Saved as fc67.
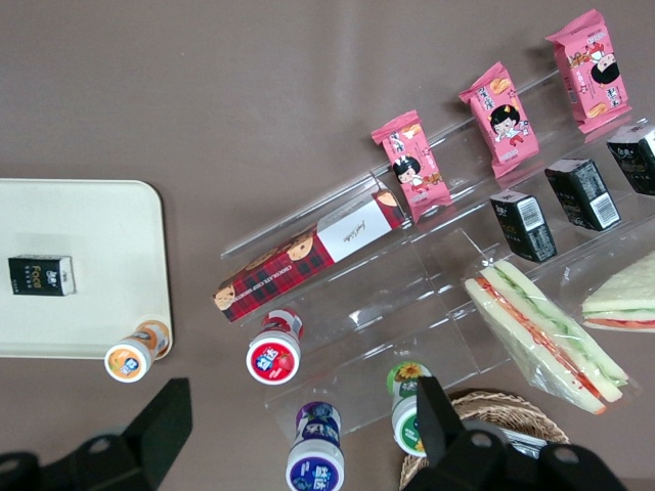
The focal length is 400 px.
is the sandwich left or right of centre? Right.
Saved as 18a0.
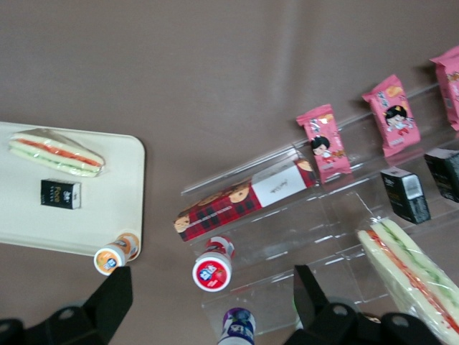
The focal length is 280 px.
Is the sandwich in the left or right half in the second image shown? Left.
